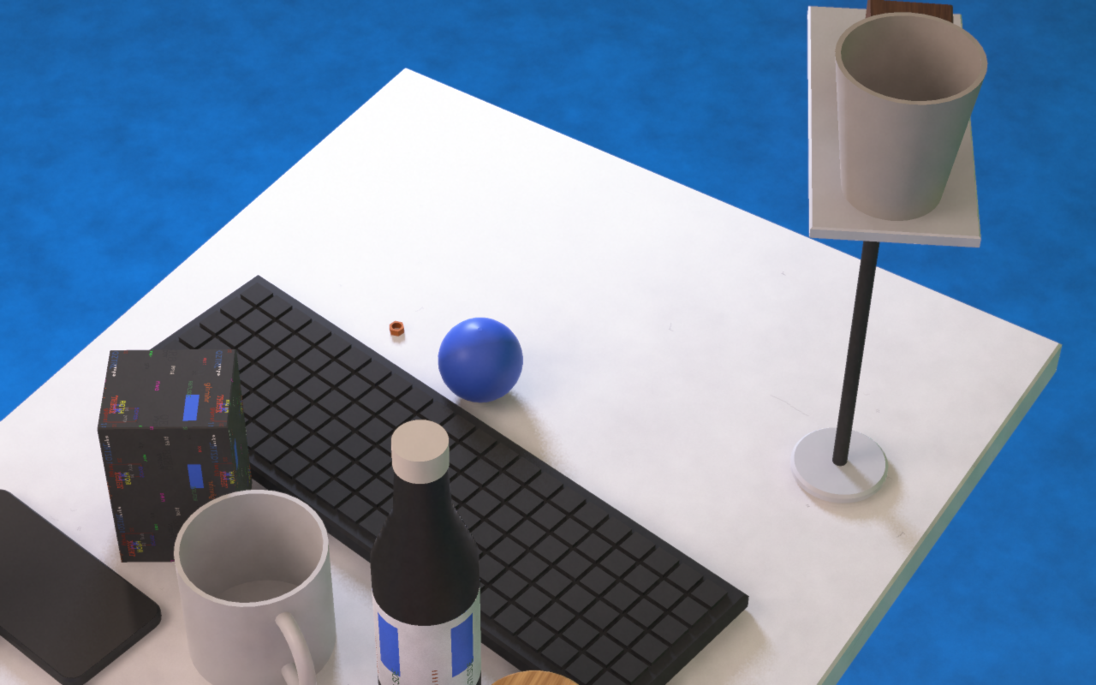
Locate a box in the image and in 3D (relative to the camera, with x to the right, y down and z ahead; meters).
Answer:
[169,443], at (-0.224, 0.060, 1.362)

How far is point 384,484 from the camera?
57.66 inches

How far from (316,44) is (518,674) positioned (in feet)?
6.020

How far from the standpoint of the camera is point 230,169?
2783 millimetres

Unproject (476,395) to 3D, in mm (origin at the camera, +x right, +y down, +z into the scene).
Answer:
(-47, 35, 1513)

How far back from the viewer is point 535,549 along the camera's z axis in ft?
4.682

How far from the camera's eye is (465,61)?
9.648ft

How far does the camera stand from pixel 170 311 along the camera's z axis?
5.253ft

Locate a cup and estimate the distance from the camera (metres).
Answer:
(901, 134), 1.179 metres

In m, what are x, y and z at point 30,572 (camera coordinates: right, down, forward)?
(-0.319, 0.142, 1.421)

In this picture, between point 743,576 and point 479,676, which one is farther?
point 743,576

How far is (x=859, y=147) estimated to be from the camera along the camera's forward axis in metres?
1.201

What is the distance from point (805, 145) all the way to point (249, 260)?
4.305 ft

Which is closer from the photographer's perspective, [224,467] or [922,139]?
[922,139]

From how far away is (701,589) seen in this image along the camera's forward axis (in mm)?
1406

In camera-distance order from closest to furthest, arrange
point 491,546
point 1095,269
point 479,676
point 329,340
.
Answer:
point 479,676
point 491,546
point 329,340
point 1095,269

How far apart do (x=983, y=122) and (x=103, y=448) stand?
68.29 inches

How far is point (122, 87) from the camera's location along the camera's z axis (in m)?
2.894

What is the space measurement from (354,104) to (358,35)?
144 millimetres
